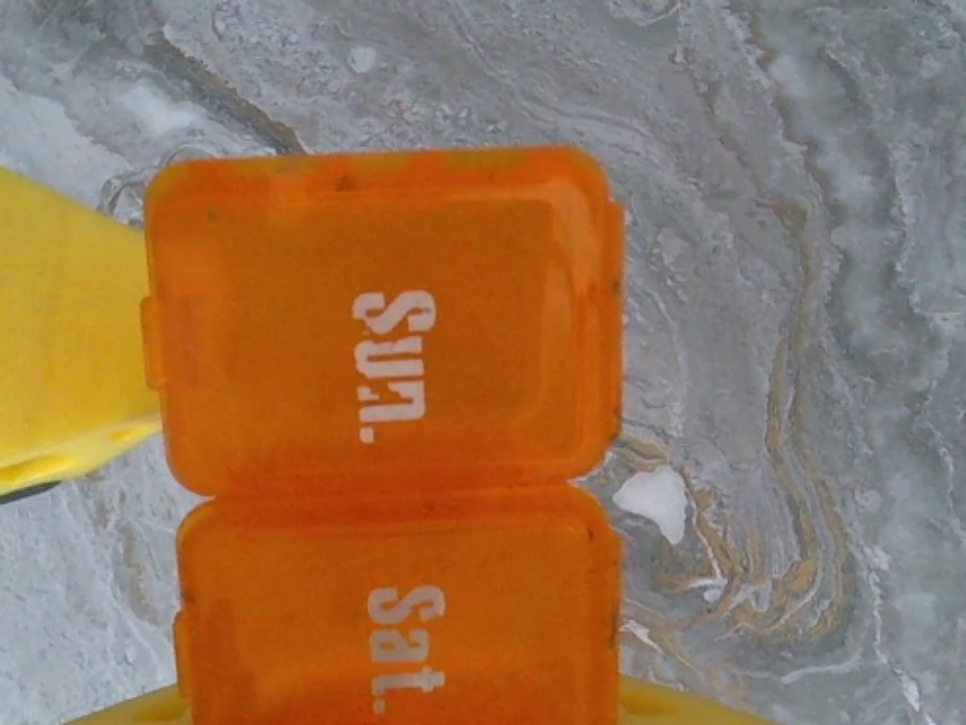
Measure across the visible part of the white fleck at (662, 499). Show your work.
Physical size ~ 1.8 cm
Edge pixels: (630, 477), (685, 515)
Apparent size = sqrt((685 - 630)**2 + (515 - 477)**2) = 67 px
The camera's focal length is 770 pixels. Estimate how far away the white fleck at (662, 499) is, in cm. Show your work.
Depth = focal length * physical size / apparent size = 770 * 1.8 / 67 = 20.7 cm
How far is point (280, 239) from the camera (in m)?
0.062
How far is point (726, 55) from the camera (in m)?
0.233
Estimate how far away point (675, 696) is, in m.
0.083
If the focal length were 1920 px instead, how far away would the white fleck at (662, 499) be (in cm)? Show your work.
Depth = focal length * physical size / apparent size = 1920 * 1.8 / 67 = 51.6 cm
